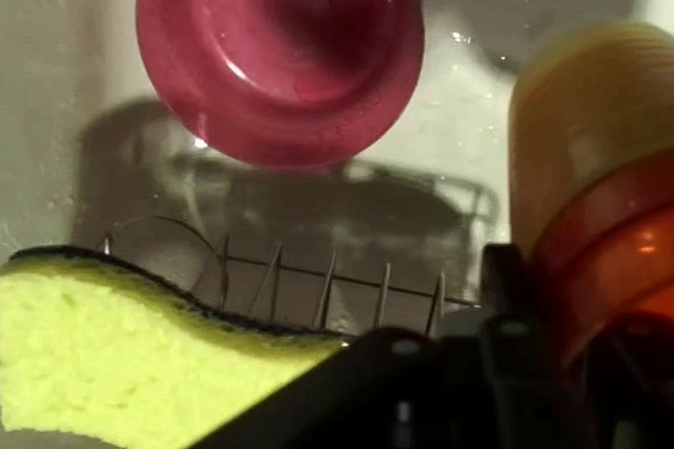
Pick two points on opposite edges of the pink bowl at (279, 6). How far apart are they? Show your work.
Real span ~ 12.2 cm
Opposite edges: (137, 27), (422, 27)
Span in pixels = 422 - 137 = 285 px
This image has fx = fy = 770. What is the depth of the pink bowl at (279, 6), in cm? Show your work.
Distance from the camera = focal length * real span / span in pixels = 770 * 12.2 / 285 = 33.0 cm
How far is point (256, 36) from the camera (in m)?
0.360
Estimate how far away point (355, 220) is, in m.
0.401
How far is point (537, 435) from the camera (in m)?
0.093
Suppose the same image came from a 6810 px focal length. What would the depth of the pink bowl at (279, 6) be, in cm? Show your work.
Distance from the camera = focal length * real span / span in pixels = 6810 * 12.2 / 285 = 291.5 cm
